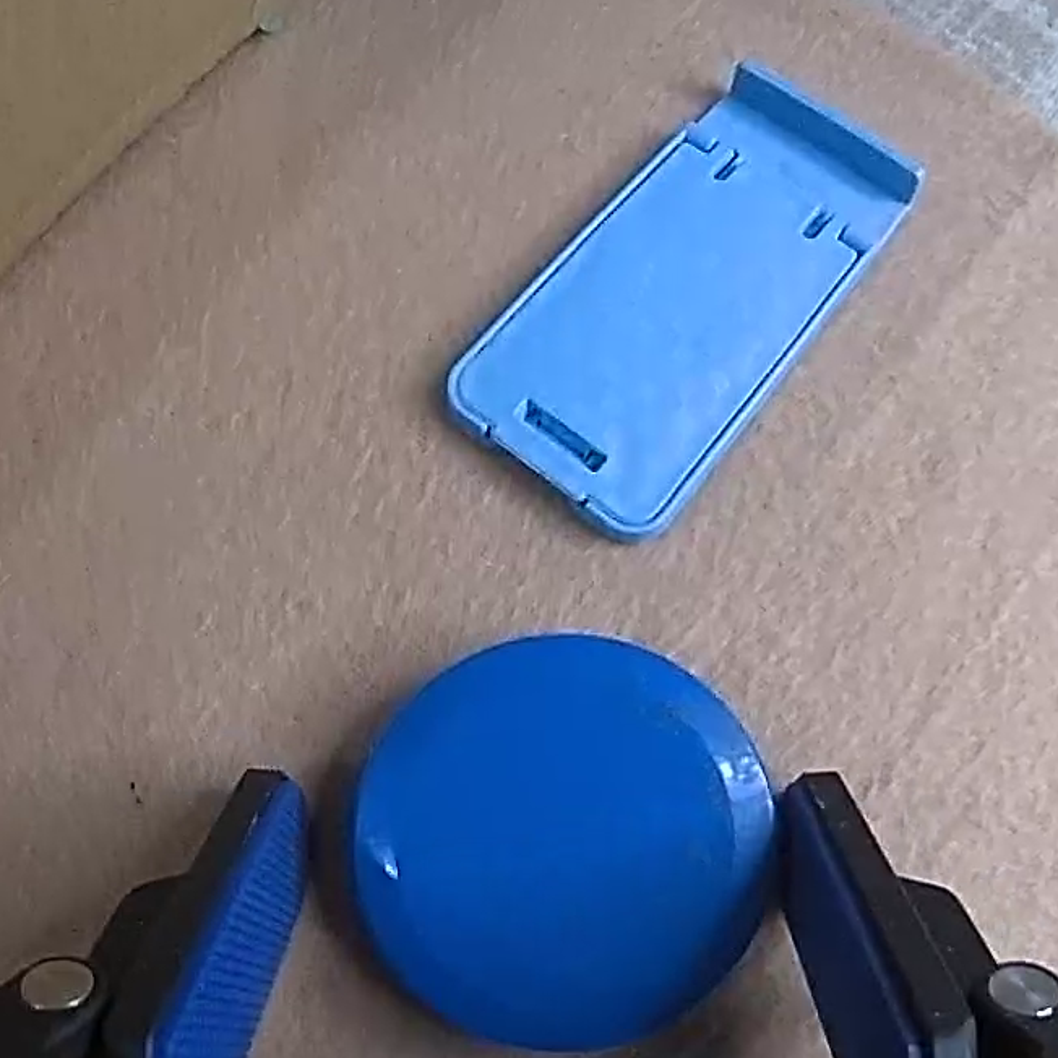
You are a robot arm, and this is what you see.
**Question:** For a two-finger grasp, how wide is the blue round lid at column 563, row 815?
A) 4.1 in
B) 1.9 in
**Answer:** B) 1.9 in

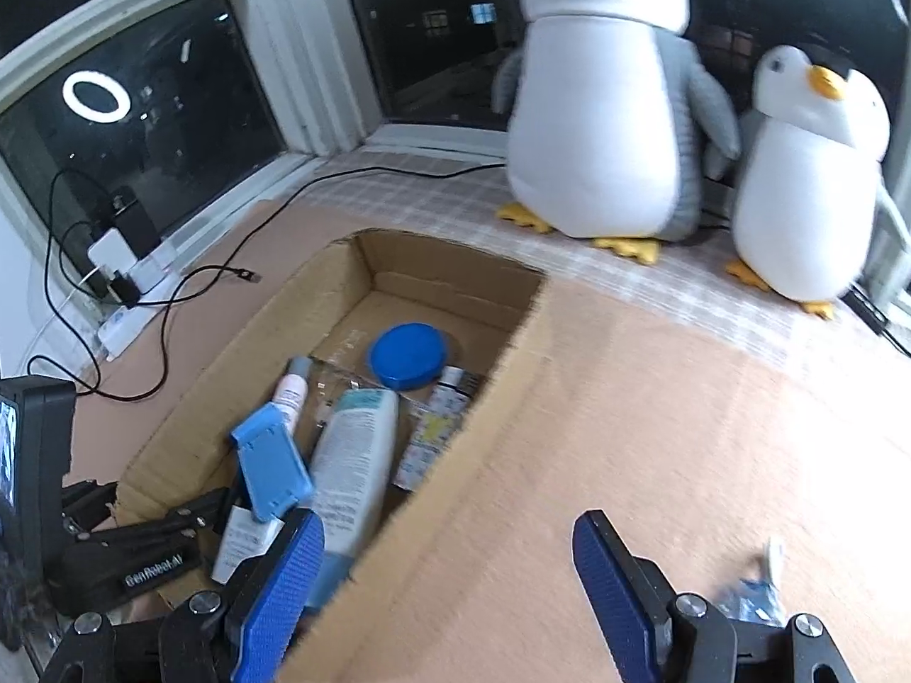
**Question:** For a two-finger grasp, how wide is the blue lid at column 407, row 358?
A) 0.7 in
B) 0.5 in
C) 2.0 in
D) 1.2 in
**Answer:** C) 2.0 in

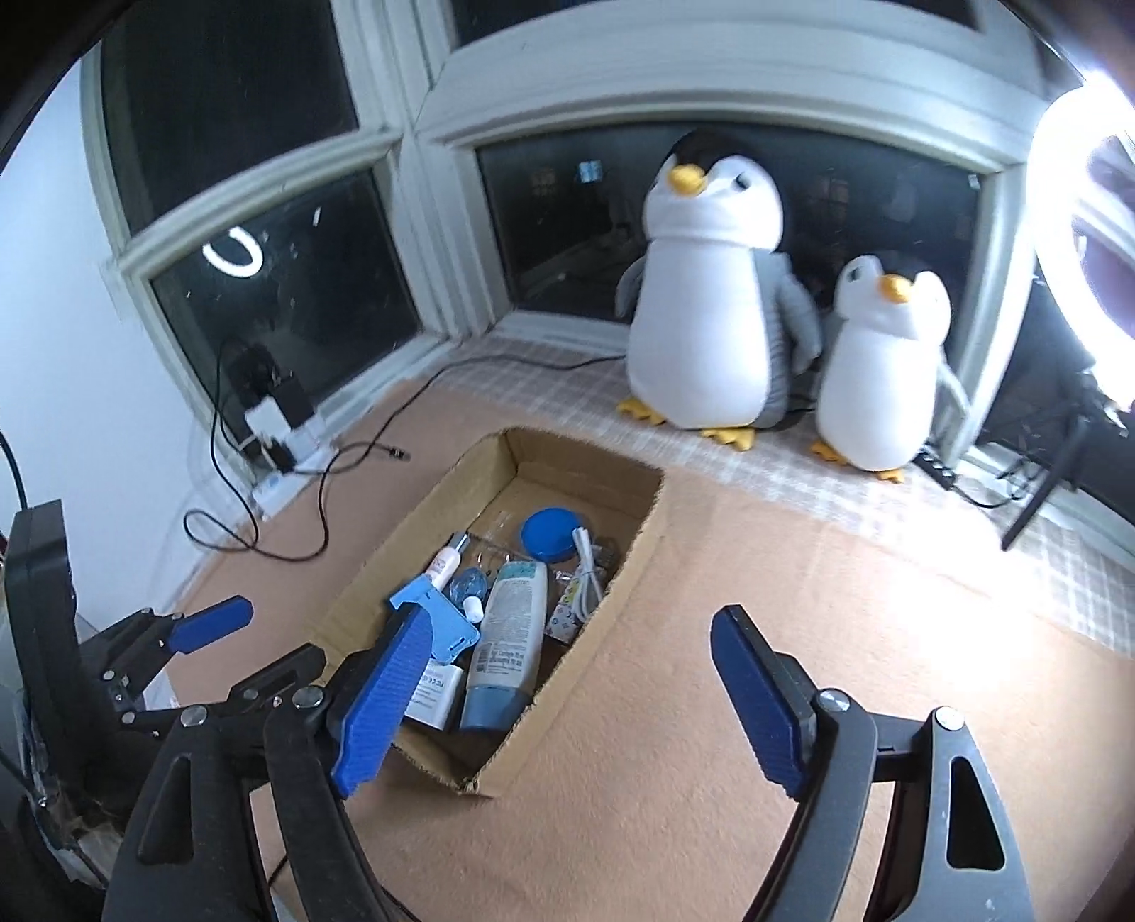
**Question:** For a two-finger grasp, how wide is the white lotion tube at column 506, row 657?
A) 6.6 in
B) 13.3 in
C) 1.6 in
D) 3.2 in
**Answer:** C) 1.6 in

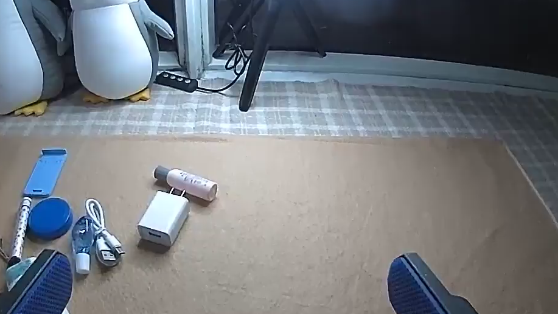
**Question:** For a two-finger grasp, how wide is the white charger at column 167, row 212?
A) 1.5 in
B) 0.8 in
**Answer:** A) 1.5 in

